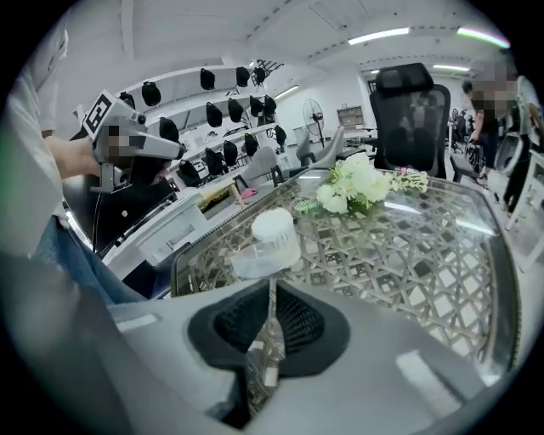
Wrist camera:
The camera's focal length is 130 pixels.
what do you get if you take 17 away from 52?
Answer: 35
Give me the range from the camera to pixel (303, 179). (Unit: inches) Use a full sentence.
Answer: Relative to the camera, pixel (303, 179) sits at a depth of 18.9 in.
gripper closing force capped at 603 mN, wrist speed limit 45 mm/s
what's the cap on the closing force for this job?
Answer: 603 mN
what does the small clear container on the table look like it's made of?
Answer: clear plastic
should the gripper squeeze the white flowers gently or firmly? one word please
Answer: gently
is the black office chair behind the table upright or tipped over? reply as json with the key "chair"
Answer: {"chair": "upright"}
